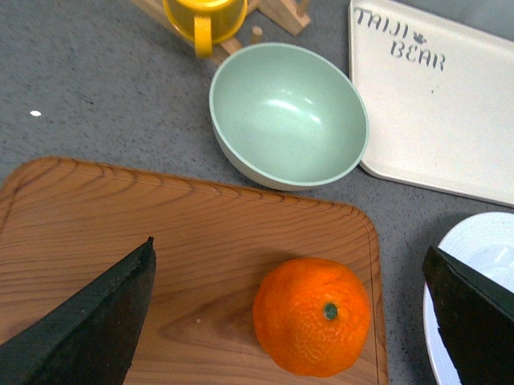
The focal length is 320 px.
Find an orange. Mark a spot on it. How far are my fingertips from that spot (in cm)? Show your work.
Where the fingertips would meet: at (289, 255), depth: about 10.2 cm
Orange: at (312, 316), depth: about 17.9 cm
Forward = object depth - fingertip depth = 17.9 - 10.2 = 7.7 cm
Right of the fingertips: about 2.1 cm
Down from the fingertips: about 4.8 cm
Total distance = sqrt(forward^2 + right^2 + down^2) = sqrt(7.7^2 + 2.1^2 + 4.8^2) = 9.3 cm
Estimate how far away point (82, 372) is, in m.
0.067
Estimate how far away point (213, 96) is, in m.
0.245
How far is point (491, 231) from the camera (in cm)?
30.3
